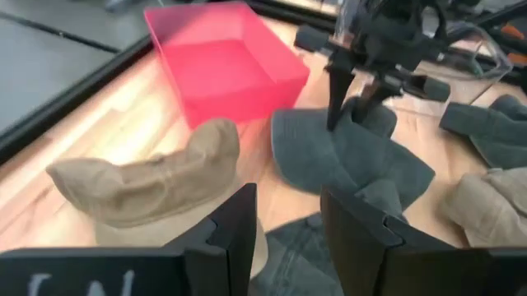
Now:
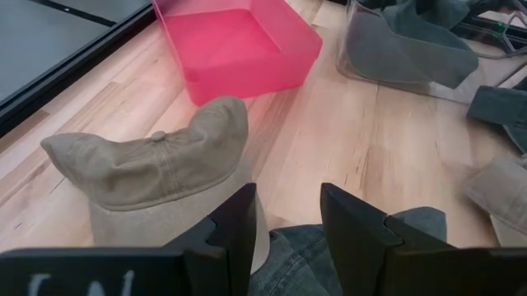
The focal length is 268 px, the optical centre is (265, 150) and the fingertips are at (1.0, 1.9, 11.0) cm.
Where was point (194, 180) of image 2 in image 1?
[196, 193]
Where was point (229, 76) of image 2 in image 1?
[224, 104]
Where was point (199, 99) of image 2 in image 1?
[196, 124]
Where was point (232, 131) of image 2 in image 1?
[226, 149]
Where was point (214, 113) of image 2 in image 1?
[210, 133]
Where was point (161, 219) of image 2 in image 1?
[168, 233]
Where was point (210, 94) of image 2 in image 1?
[206, 120]
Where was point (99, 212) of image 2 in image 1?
[107, 231]
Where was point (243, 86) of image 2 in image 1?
[237, 112]
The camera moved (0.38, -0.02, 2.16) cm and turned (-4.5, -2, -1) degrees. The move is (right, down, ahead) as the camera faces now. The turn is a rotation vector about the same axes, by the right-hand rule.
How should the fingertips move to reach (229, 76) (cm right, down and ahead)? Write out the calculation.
Same point in image 1: (224, 104)
Lens distortion: small
Without the rotation = (224, 104) rotated by (4.5, 2, 1) degrees = (234, 82)
Shift in y = 82 - 76 = 6 px, too small to triangulate
Depth: about 31.5 cm
Right of the camera = (x - centre x) * depth / focal length = (229 - 265) * 31.5 / 268 = -4.2 cm
Down from the camera = (y - centre y) * depth / focal length = (76 - 150) * 31.5 / 268 = -8.7 cm
Offset = (right, down, depth) - fingertips = (-4.2, -8.7, 31.5) - (1.0, 1.9, 11.0) = (-5.2, -10.6, 20.5) cm
Would the fingertips close on that exact spot? no
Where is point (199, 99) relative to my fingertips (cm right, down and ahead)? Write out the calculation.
Same point in image 1: (196, 124)
Lens distortion: small
Without the rotation = (196, 124) rotated by (4.5, 2, 1) degrees = (206, 102)
Shift in x = 206 - 199 = 7 px, too small to triangulate
Depth: about 33.0 cm
Right of the camera = (x - centre x) * depth / focal length = (199 - 265) * 33.0 / 268 = -8.1 cm
Down from the camera = (y - centre y) * depth / focal length = (99 - 150) * 33.0 / 268 = -6.3 cm
Offset = (right, down, depth) - fingertips = (-8.1, -6.3, 33.0) - (1.0, 1.9, 11.0) = (-9.1, -8.2, 22.0) cm
Would the fingertips close on that exact spot? no
